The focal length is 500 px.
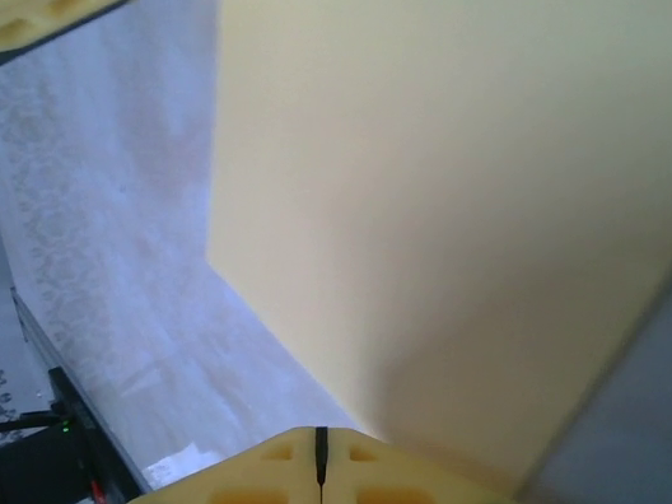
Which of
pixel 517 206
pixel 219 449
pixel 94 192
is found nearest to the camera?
pixel 517 206

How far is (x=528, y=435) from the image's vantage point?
2.82 inches

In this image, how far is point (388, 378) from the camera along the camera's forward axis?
0.092 metres

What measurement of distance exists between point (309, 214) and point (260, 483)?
49 millimetres

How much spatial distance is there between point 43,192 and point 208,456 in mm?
202

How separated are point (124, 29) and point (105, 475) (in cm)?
30.8

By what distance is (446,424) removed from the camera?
0.276ft

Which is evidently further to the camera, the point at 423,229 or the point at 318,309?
the point at 318,309

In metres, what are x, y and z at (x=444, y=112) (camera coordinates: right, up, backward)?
(0.015, 0.019, -0.069)

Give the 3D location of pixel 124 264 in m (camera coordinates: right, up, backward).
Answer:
(-0.088, -0.005, -0.204)

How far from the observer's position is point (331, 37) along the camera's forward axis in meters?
0.082

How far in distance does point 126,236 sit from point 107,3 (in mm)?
112

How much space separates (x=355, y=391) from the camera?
0.333 feet

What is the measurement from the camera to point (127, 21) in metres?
0.141

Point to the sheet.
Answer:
(461,183)

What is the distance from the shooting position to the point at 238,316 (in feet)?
0.438

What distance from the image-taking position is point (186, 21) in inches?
4.57

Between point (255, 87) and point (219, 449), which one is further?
point (219, 449)
